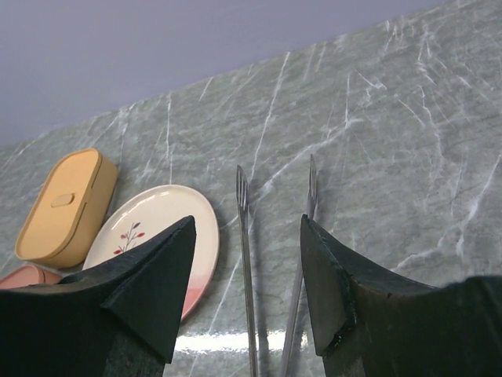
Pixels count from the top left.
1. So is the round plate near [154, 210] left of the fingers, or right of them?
Left
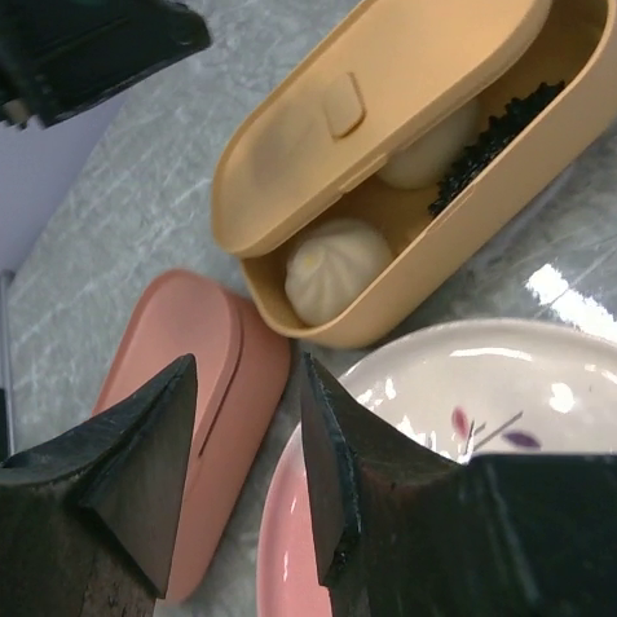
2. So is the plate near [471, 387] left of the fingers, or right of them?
Right
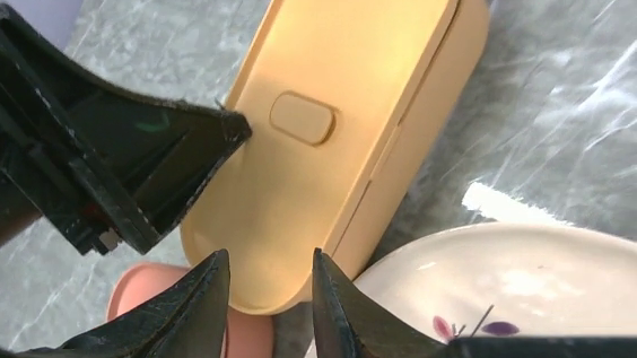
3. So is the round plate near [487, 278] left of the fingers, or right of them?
Right
